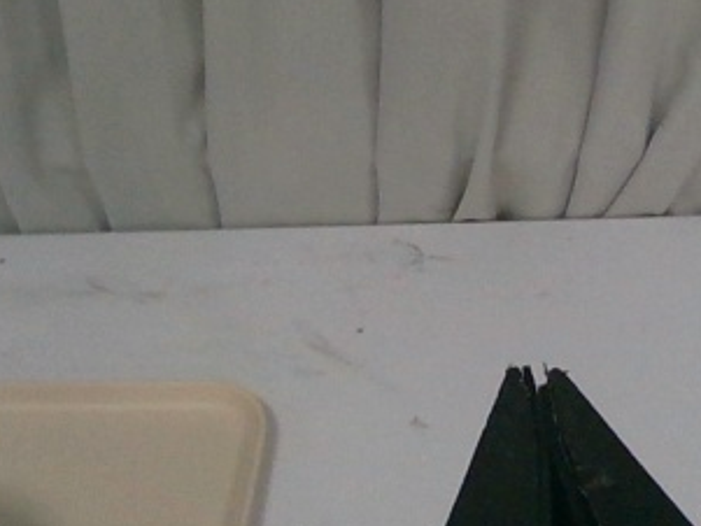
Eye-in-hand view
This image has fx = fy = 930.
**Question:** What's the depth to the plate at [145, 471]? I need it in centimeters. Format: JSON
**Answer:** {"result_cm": 45.3}

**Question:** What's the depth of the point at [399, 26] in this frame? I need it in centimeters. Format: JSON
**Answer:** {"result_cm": 49.6}

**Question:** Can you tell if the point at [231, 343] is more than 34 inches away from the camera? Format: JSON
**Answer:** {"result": false}

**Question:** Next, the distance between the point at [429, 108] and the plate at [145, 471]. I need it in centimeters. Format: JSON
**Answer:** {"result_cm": 25.0}

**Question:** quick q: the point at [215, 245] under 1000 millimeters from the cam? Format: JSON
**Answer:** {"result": true}

